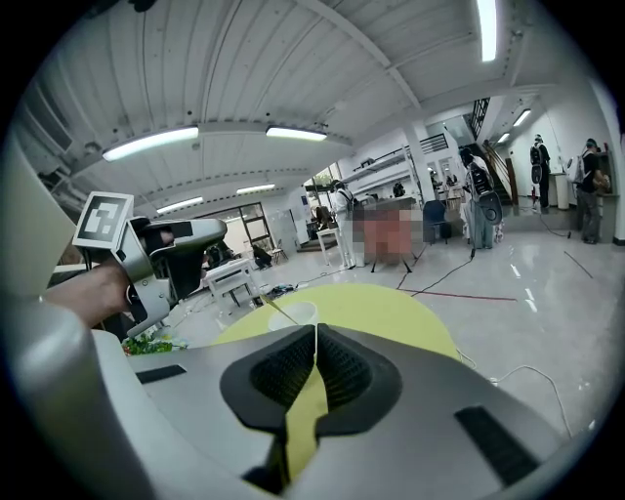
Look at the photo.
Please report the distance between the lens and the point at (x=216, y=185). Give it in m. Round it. 3.32 meters
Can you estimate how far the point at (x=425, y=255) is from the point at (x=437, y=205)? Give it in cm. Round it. 121 centimeters
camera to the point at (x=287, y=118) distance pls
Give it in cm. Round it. 217 centimeters
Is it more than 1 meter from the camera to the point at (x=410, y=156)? yes
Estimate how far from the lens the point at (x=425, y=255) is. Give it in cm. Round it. 217 centimeters
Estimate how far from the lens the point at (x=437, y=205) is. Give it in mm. 2431 millimeters
